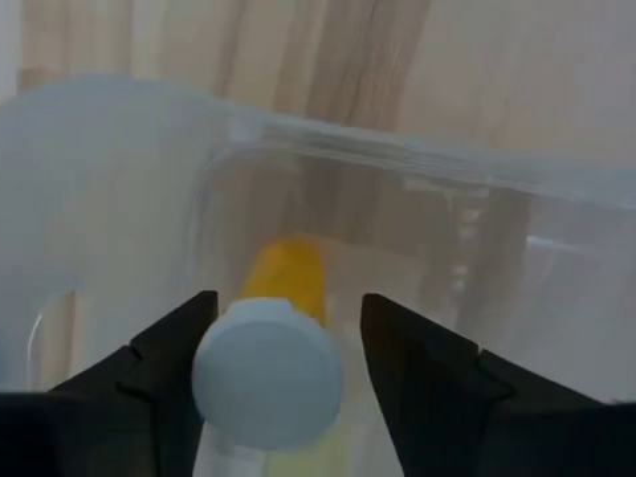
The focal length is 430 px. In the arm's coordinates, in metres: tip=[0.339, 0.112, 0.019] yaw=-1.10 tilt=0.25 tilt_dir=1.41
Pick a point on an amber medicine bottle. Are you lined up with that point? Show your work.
Amber medicine bottle: pixel (272, 365)
Spot straight below the gripper: (298, 318)
Error right in the picture ≈ 0.001 m
Error up in the picture ≈ 0.008 m (measured in the arm's xy plane; from this camera angle, the point appears below the landing spot)
Picture right, in the arm's axes = (cos(yaw), sin(yaw)) = (cos(-1.10), sin(-1.10)) = (0.454, -0.891)
Picture up, in the arm's axes = (-sin(yaw), cos(yaw)) = (0.891, 0.454)
Move = error right × picture right + error up × picture up = 0.001 × (0.454, -0.891) + 0.008 × (0.891, 0.454) = (0.008, 0.003) m
Target = tip + move = (0.339, 0.112) + (0.008, 0.003) = (0.347, 0.115) m
Distance to move = √(0.008² + 0.003²) = 0.009 m
Lined up (within 0.02 m)? 0.009 < 0.02, so yes
